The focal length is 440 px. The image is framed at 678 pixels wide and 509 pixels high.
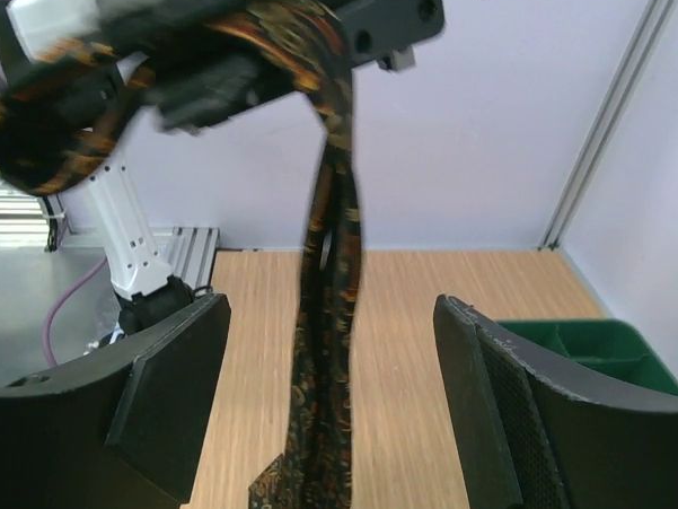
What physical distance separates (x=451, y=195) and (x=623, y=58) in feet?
1.204

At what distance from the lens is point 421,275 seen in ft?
2.724

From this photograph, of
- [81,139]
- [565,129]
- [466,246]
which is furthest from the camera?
[466,246]

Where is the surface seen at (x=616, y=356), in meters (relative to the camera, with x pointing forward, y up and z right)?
(0.654, -0.152, 0.414)

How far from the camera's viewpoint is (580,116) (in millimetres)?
808

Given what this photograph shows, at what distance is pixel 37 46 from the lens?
0.367m

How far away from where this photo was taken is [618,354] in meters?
0.652

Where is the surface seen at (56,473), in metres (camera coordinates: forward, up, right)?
(0.062, -0.031, -0.040)

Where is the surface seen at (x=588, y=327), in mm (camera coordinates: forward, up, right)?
(652, -109, 370)

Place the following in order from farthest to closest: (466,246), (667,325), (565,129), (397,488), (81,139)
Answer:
1. (466,246)
2. (565,129)
3. (667,325)
4. (397,488)
5. (81,139)

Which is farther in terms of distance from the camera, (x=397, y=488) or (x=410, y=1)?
(x=397, y=488)

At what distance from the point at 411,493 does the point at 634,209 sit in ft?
1.995

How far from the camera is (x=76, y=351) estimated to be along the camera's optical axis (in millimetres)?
650

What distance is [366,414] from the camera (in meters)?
0.601

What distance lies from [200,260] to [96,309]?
0.627 feet

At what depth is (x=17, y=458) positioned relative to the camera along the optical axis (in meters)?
0.056

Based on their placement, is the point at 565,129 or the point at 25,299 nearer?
the point at 25,299

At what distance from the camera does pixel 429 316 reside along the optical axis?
750mm

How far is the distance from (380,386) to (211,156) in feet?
1.639

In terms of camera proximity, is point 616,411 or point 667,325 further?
point 667,325

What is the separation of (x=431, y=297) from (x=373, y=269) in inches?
4.78

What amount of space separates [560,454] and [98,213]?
0.533 metres

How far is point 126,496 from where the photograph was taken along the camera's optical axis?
0.265ft
